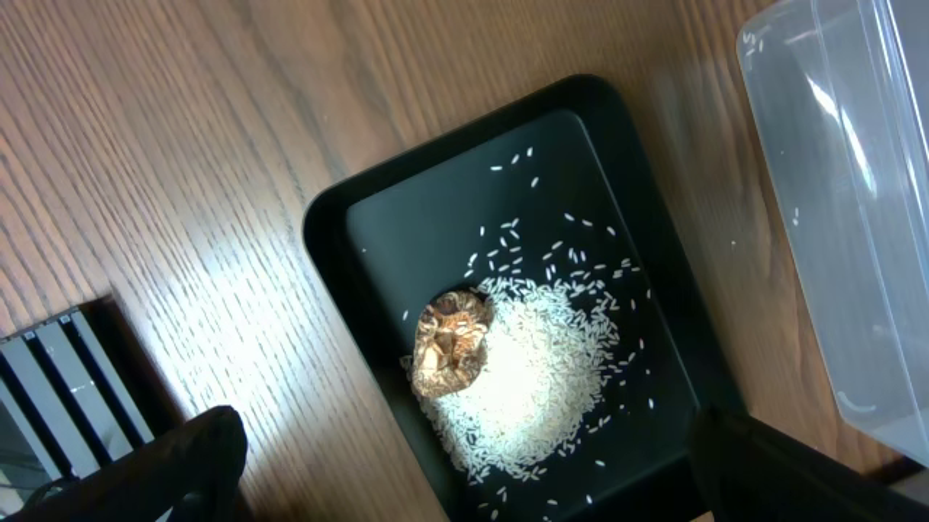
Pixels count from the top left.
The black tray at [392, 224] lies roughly 202 mm from the fingertips.
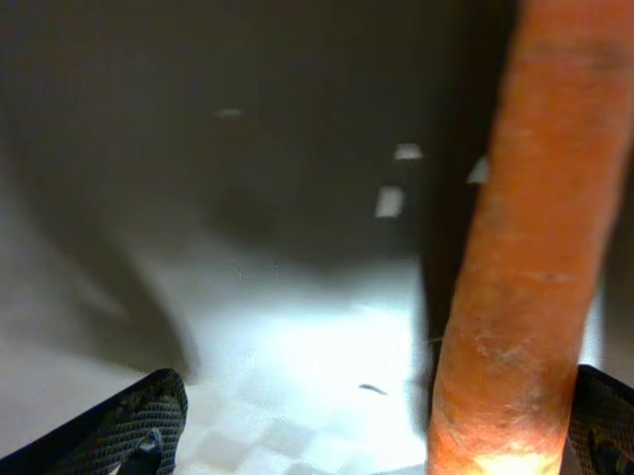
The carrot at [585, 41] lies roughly 79 mm from the fingertips.
